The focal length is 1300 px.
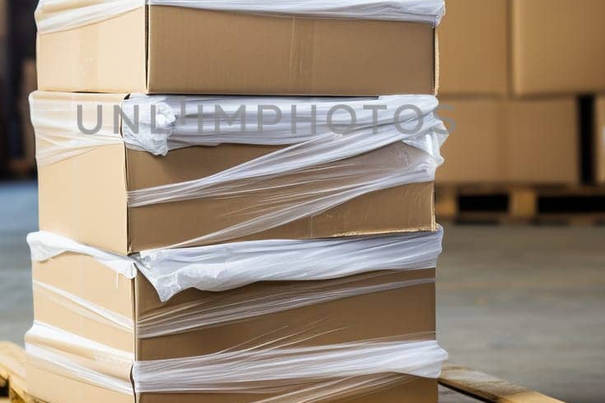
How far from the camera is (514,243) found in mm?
7304

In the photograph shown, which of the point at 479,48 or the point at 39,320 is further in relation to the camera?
the point at 479,48

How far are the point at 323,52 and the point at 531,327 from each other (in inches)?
88.9

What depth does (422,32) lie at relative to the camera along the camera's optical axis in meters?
2.90

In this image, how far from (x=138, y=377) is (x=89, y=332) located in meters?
0.25

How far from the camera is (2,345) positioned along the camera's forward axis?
368 centimetres

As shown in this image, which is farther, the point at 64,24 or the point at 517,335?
the point at 517,335

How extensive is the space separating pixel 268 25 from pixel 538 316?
260 cm

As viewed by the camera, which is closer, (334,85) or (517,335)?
(334,85)

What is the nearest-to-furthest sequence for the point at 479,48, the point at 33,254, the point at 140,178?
the point at 140,178
the point at 33,254
the point at 479,48

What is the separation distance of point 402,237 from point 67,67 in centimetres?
87

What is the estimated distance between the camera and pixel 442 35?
8042mm

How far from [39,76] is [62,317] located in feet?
2.12

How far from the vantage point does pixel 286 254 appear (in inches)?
107

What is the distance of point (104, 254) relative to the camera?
270 cm

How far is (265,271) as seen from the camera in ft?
8.81

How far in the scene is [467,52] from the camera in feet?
26.3

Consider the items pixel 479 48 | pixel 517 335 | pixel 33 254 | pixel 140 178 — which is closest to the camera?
pixel 140 178

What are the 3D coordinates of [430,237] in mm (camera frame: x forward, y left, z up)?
(2877, -279, -78)

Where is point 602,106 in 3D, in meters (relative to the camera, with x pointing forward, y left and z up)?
(8.08, -1.85, 0.59)

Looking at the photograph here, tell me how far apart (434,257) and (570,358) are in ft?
4.88

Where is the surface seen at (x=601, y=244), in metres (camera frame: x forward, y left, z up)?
(7.25, -1.64, -0.23)

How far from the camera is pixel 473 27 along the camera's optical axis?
8021 millimetres
